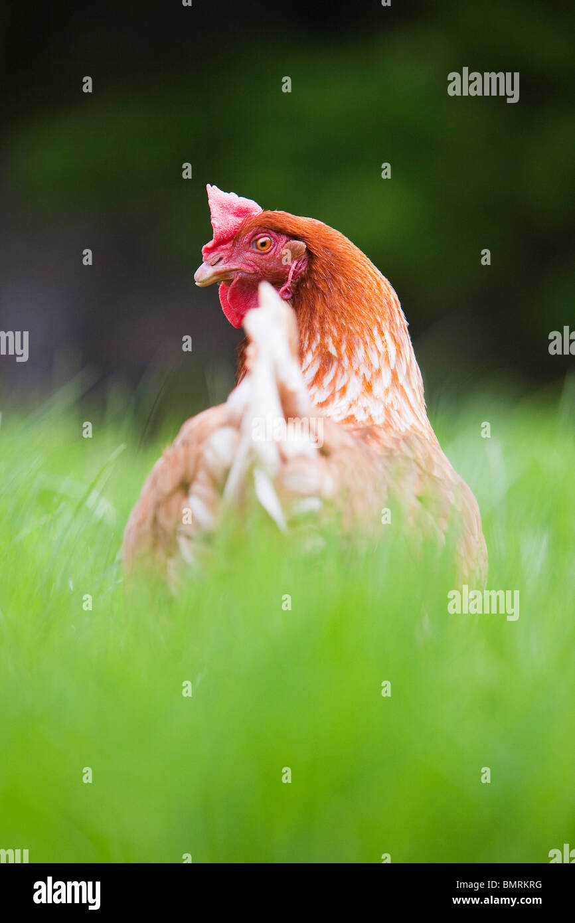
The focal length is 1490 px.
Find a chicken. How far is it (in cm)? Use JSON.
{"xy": [305, 402], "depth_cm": 81.3}
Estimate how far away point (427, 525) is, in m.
0.85
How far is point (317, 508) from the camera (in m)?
0.81
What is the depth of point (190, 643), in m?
0.75
